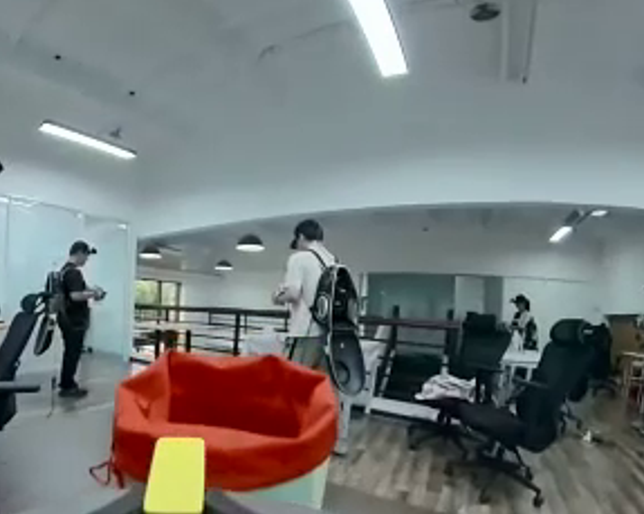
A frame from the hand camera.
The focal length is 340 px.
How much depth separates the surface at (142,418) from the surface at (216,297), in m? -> Approximately 5.01 m.
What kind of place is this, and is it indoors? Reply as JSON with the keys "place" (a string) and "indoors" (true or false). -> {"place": "office", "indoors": true}
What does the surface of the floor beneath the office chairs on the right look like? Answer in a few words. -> Wood-look planks
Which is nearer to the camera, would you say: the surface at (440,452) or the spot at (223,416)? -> The spot at (223,416) is in front.
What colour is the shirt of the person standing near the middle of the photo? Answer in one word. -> White
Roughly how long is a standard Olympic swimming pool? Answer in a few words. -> 50 metres
